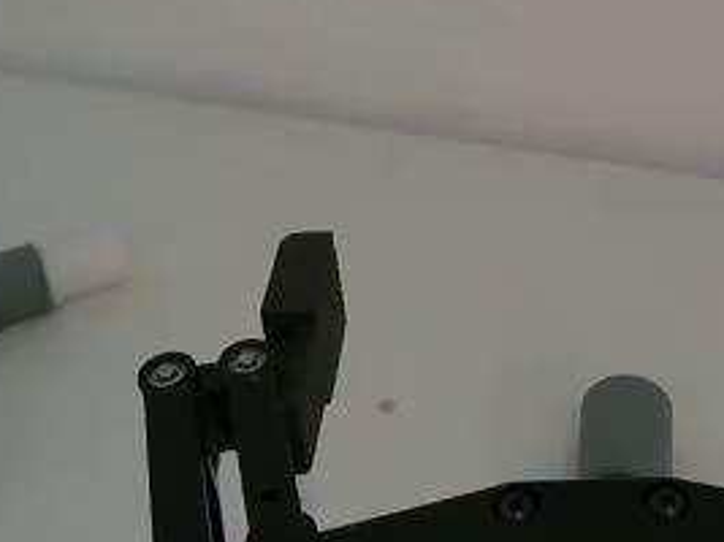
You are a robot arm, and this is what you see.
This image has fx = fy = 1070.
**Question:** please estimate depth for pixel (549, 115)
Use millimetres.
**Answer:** Approximately 447 mm

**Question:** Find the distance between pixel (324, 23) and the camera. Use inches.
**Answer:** Approximately 18.3 in

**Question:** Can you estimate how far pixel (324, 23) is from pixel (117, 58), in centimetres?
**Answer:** Approximately 11.5 cm

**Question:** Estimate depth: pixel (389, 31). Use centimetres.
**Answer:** Approximately 45.5 cm

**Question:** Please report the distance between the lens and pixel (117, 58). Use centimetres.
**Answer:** Approximately 52.3 cm

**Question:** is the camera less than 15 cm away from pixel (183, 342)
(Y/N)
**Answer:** N

